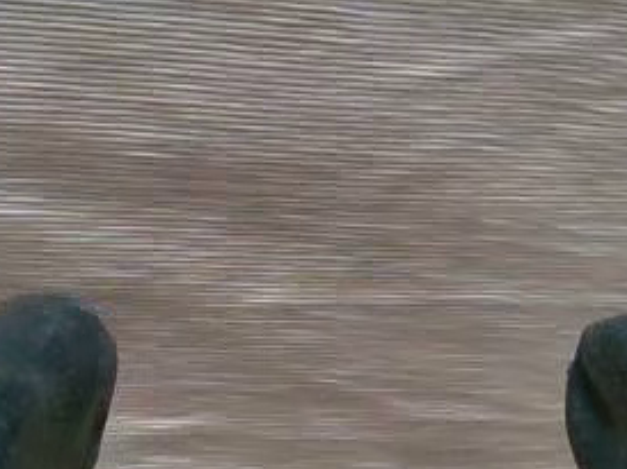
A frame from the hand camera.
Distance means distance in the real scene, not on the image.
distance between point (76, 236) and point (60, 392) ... 0.143 m
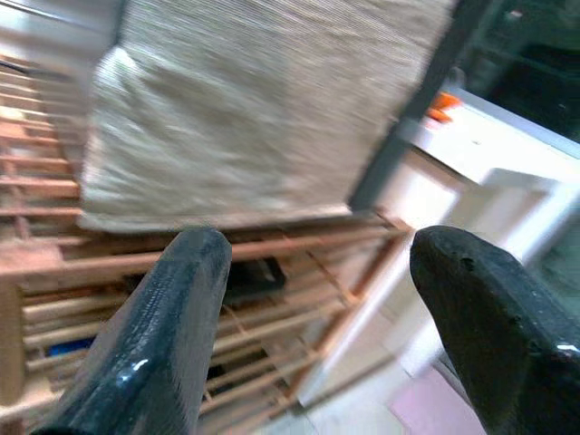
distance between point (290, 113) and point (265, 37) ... 0.077 m
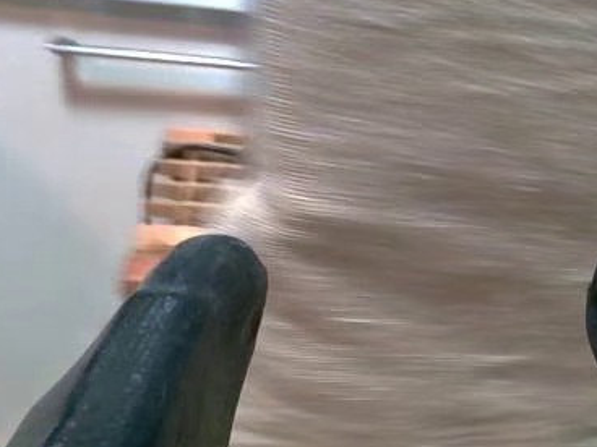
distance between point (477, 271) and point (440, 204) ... 0.032 m
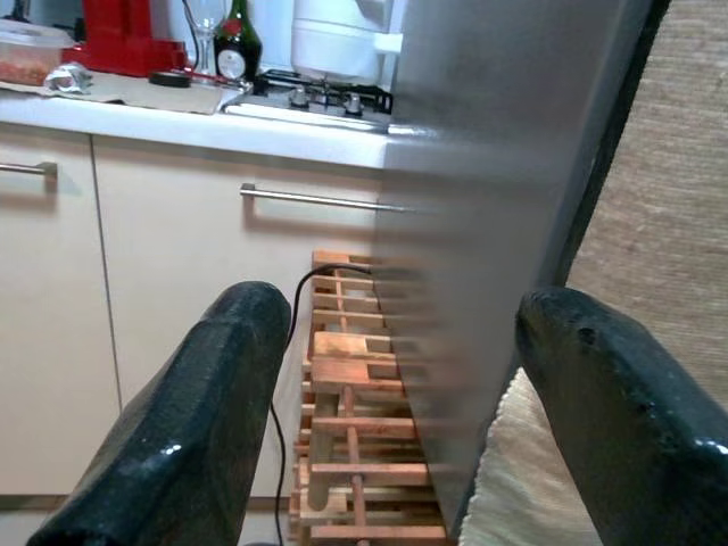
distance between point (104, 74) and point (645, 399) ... 1.024 m
